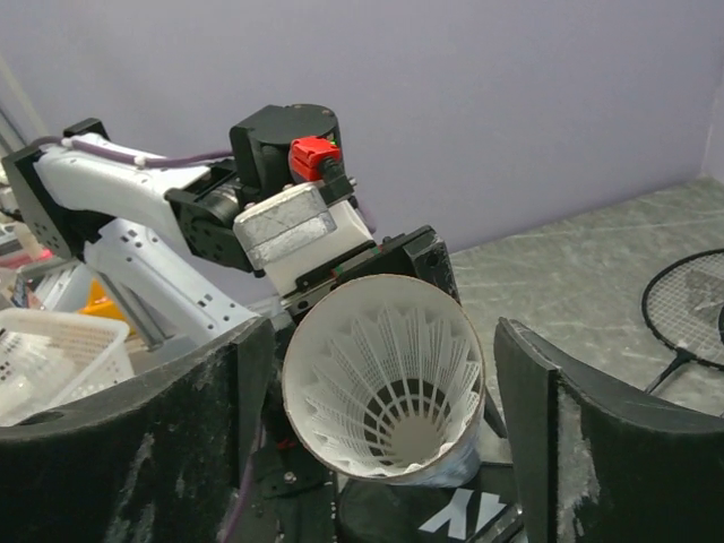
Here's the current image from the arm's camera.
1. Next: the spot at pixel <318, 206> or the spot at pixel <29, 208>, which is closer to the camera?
the spot at pixel <318, 206>
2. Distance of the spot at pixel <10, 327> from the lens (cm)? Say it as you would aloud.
eighty-one centimetres
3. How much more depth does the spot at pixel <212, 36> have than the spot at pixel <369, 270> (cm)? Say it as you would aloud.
thirty-eight centimetres
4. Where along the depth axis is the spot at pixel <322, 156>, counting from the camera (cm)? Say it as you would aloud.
twenty-four centimetres
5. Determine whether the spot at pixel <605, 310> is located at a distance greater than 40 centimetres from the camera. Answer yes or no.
yes
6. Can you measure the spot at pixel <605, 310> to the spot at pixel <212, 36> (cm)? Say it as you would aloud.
sixty-three centimetres
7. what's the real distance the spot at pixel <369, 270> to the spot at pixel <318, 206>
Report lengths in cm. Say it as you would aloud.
five centimetres
